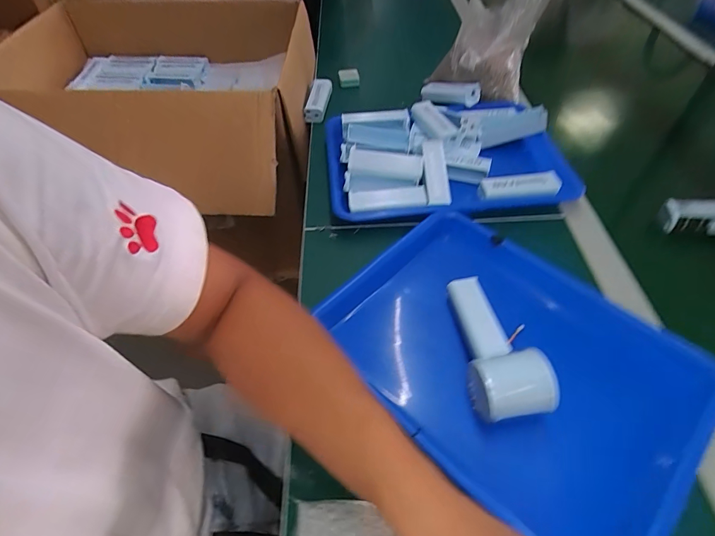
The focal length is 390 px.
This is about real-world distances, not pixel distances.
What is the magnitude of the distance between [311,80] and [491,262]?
1.678 feet

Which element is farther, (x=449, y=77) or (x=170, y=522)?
(x=449, y=77)

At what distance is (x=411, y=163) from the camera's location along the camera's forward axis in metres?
0.524

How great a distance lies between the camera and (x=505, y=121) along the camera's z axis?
0.618 meters

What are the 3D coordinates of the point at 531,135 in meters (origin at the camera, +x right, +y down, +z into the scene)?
(0.264, -0.202, 0.600)

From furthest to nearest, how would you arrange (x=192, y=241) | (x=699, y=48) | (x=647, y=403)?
(x=699, y=48), (x=647, y=403), (x=192, y=241)

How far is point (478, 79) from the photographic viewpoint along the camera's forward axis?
64.7cm

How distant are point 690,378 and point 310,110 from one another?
24.34 inches

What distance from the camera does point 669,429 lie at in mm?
338

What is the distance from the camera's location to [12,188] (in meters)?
0.178

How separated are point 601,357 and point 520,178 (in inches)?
9.89

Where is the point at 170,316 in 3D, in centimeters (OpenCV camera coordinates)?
(-12.6, 3.2, 26.4)

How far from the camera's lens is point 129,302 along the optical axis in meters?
0.244

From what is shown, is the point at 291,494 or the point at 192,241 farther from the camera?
the point at 291,494

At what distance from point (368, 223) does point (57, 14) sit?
90.3 centimetres

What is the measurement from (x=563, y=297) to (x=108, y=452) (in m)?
0.434

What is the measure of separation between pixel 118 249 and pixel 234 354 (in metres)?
0.109

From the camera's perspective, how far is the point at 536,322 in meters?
0.441

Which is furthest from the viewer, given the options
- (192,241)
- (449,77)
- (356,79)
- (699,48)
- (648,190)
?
(699,48)

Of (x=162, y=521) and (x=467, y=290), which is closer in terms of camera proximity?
(x=162, y=521)

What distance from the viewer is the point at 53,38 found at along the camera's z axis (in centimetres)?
88.7

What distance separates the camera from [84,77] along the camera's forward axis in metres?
0.822

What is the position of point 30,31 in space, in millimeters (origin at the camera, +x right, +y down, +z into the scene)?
(-723, -525, 874)
